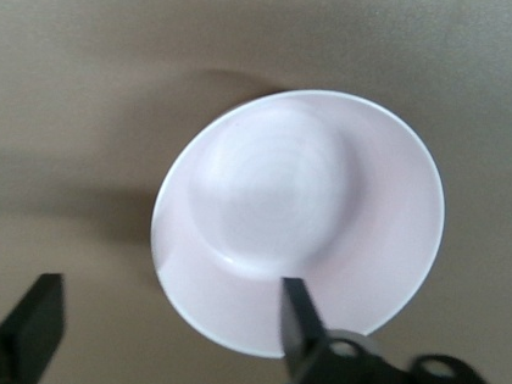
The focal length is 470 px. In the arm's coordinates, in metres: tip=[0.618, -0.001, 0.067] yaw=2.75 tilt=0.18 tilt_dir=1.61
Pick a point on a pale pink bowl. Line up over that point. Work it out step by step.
Pale pink bowl: pixel (295, 216)
Going straight down, the gripper lands at: (170, 261)
Error right in the image ≈ 0.061 m
Error up in the image ≈ 0.004 m
Image right, in the arm's axes = (cos(yaw), sin(yaw)) = (cos(2.75), sin(2.75)) = (-0.924, 0.382)
Image up, in the arm's axes = (-sin(yaw), cos(yaw)) = (-0.382, -0.924)
Move = error right × image right + error up × image up = 0.061 × (-0.924, 0.382) + 0.004 × (-0.382, -0.924) = (-0.058, 0.020) m
Goal = tip + move = (0.618, -0.001) + (-0.058, 0.020) = (0.560, 0.019) m
Length of the move = √((-0.058)² + 0.020²) = 0.061 m
Lined up before the move (within 0.02 m)? 0.061 ≥ 0.02, so no
